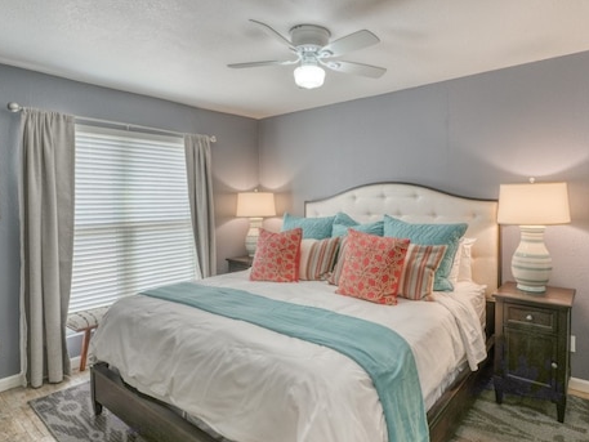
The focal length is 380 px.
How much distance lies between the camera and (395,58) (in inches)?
108

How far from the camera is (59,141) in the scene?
3.31 m

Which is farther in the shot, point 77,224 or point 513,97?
point 77,224

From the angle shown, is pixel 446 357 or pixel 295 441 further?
pixel 446 357

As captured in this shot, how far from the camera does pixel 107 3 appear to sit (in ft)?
6.94

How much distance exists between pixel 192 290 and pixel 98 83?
7.04 ft

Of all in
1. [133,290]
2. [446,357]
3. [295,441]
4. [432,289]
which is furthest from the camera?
[133,290]

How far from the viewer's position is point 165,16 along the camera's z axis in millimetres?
2231

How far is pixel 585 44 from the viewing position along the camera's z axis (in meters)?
2.37

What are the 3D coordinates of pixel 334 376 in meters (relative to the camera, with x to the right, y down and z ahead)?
(0.16, 0.59, 1.45)

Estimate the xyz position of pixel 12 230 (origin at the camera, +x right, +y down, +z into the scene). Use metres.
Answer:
(-2.14, 0.06, 3.16)

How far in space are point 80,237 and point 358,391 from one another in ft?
9.93

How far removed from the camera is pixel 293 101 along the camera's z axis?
4.03 metres

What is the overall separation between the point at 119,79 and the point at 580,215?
3844mm

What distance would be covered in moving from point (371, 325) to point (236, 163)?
127 inches

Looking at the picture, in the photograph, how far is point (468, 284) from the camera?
9.09 feet

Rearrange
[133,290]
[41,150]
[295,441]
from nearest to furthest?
[295,441], [41,150], [133,290]

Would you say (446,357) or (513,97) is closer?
(446,357)

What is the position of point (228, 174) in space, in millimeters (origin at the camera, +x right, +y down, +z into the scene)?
(-757, -557, 4605)

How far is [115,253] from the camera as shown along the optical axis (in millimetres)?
3773

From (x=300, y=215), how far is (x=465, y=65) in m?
2.41

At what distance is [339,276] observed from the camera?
2.82 m

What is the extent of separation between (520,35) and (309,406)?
2.50m
